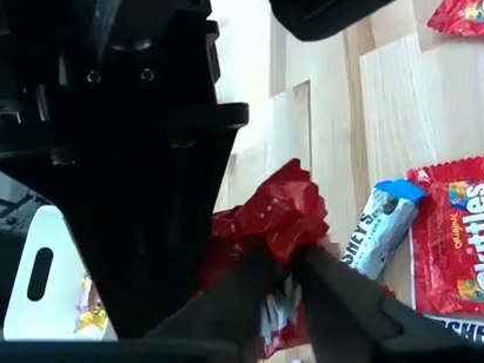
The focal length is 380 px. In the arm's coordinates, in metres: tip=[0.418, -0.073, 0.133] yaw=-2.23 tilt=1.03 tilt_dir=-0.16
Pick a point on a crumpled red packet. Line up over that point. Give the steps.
Crumpled red packet: at (267, 219)
Where the gripper would land: (282, 261)
Offset right in the image ≈ 0.001 m
Offset up in the image ≈ 0.010 m
Image right, in the arm's axes = (cos(yaw), sin(yaw)) = (cos(-2.23), sin(-2.23)) = (-0.612, -0.790)
Image up, in the arm's axes = (-sin(yaw), cos(yaw)) = (0.790, -0.612)
Move = offset right · image right + offset up · image up = 0.001 · (-0.612, -0.790) + 0.010 · (0.790, -0.612) = (0.007, -0.007) m
Goal = tip + move = (0.418, -0.073) + (0.007, -0.007) = (0.425, -0.080) m
Length of the move = √(0.007² + (-0.007)²) = 0.010 m
Already lined up (within 0.02 m)? 0.010 < 0.02, so yes
